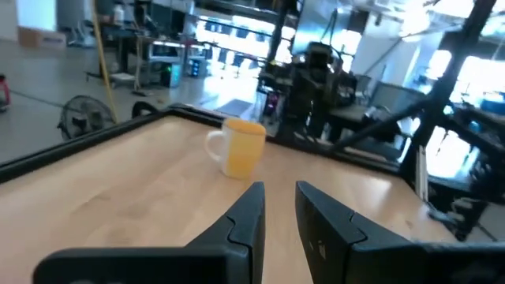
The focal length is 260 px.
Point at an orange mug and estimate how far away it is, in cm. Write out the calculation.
Pixel: (242, 134)
Edges: (205, 140), (261, 154)
Apparent size = sqrt((261 - 205)^2 + (154 - 140)^2) = 58 px
Actual size: about 11.1 cm
Distance from the camera = focal length * actual size / apparent size = 260 * 11.1 / 58 = 49.8 cm
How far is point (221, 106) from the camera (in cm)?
428.6
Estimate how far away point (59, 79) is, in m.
4.07
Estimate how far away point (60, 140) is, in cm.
227.9
